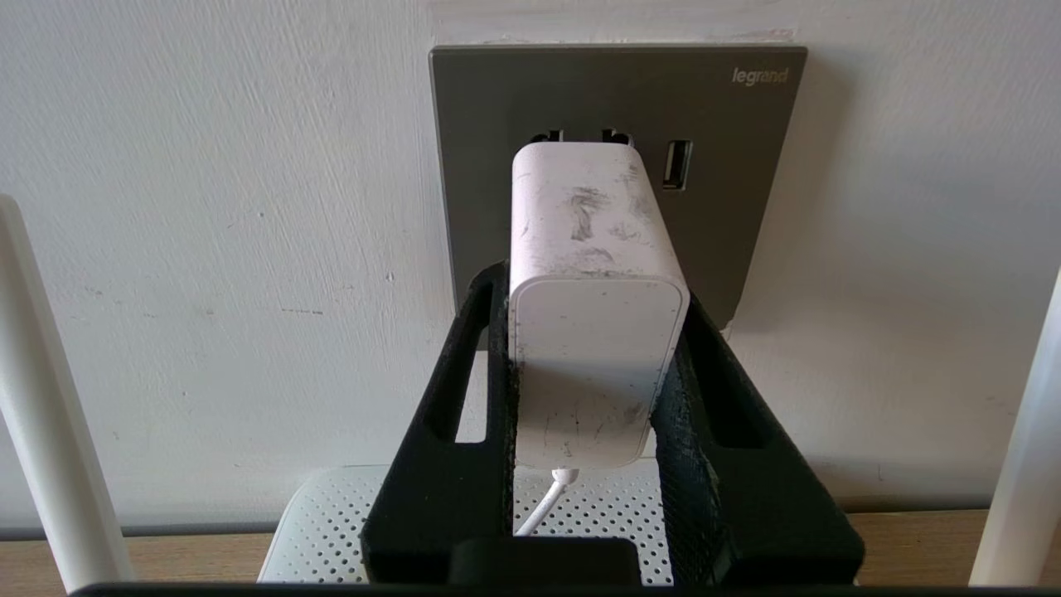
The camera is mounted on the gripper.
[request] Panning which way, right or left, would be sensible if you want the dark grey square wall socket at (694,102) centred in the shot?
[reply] Right.
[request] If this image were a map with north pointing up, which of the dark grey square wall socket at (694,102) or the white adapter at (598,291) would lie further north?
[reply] The dark grey square wall socket.
